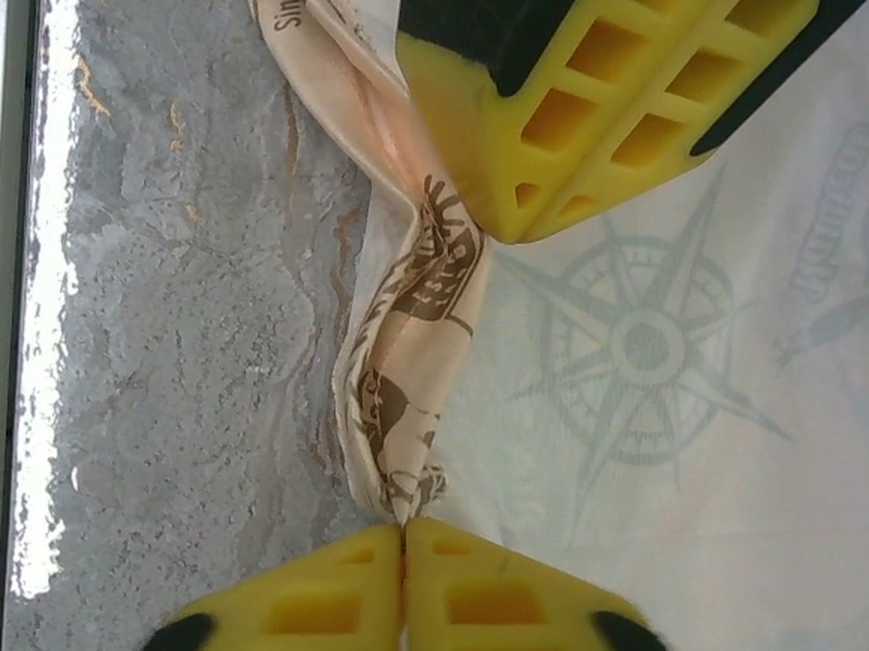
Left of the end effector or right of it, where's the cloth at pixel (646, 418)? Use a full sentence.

Aligning the TCP with the cloth at pixel (646, 418) requires a shift to the right.

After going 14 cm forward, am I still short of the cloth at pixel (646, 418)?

No.

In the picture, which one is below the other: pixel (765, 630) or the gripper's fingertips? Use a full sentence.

In the picture, pixel (765, 630) is below the gripper's fingertips.

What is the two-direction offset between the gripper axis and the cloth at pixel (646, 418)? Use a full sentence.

To line the gripper up with the cloth at pixel (646, 418) in its own frame, it should move 7.9 cm right and 3.3 cm down.

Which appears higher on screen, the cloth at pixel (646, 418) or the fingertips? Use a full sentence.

In the photo, the cloth at pixel (646, 418) appears higher than the fingertips.

